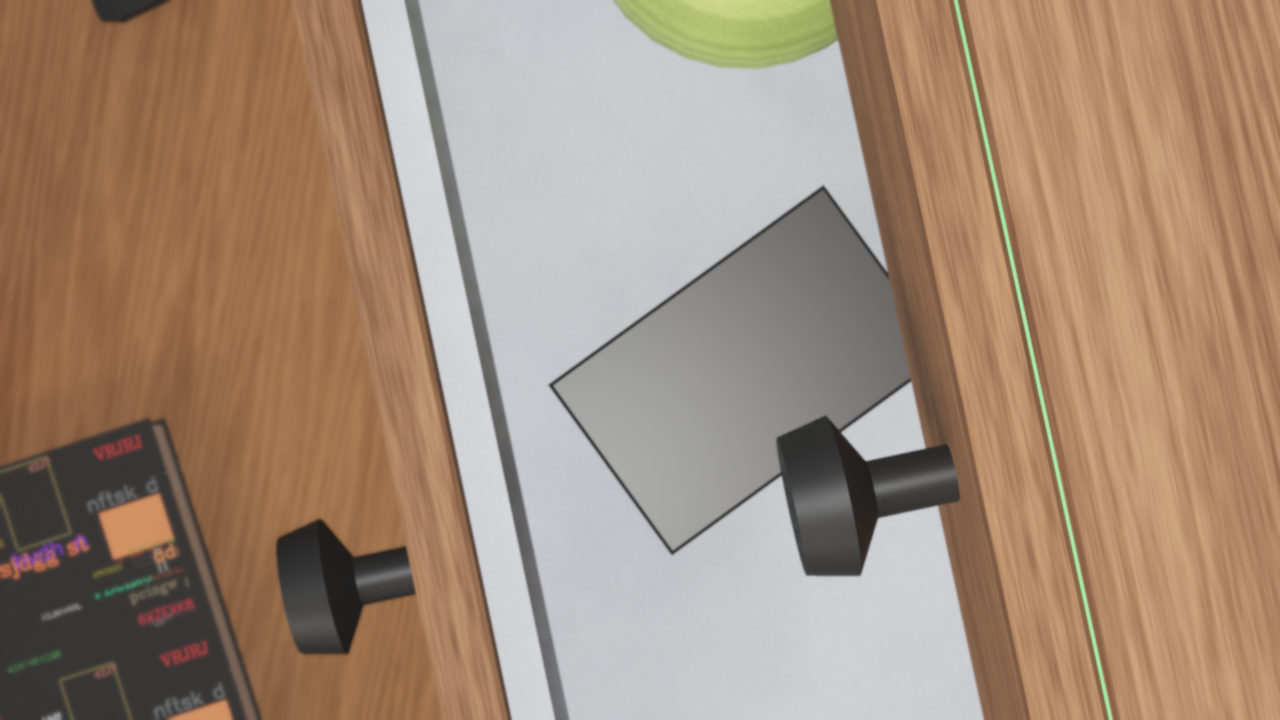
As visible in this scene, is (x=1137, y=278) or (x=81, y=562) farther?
(x=81, y=562)

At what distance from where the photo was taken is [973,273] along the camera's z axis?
15.78 inches

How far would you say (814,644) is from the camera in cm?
54.7

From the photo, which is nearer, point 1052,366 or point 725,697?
point 1052,366

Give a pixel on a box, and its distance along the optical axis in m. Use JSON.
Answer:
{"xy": [740, 369], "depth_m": 0.517}

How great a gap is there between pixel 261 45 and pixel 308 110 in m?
0.03

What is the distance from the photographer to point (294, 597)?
0.50 m

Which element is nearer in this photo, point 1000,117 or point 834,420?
point 1000,117

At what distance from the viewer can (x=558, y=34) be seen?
0.55 meters

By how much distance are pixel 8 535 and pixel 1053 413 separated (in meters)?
0.46

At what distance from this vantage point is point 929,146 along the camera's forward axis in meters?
0.40

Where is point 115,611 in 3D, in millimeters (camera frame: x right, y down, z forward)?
(-158, 76, 772)

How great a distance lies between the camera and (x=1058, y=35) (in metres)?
0.39

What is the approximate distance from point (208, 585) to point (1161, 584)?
45.3 cm

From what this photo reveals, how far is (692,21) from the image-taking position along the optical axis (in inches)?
19.69

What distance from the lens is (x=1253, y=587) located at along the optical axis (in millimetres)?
390

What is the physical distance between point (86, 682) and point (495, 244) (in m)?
0.29

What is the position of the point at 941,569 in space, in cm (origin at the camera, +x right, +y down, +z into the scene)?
(6.4, 4.5, 54.7)
